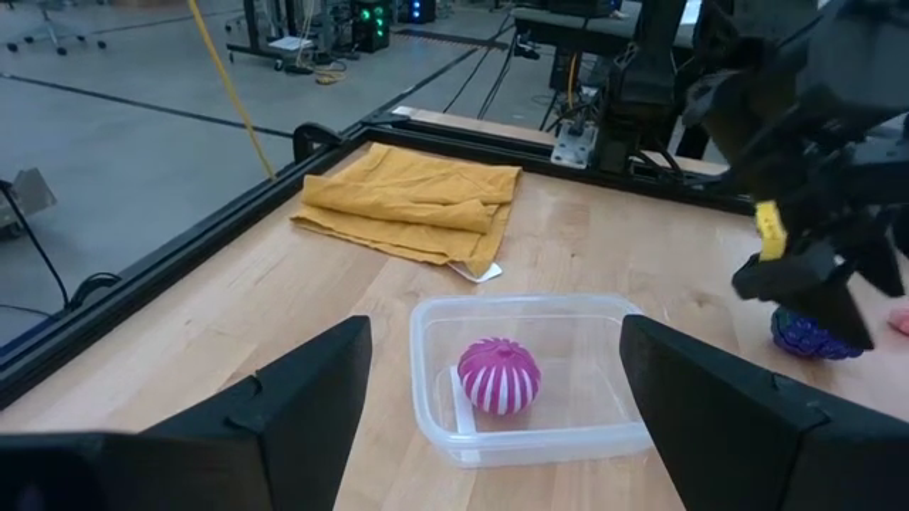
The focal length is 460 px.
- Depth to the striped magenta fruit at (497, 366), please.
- 30.6cm
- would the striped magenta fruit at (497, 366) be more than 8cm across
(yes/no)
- No
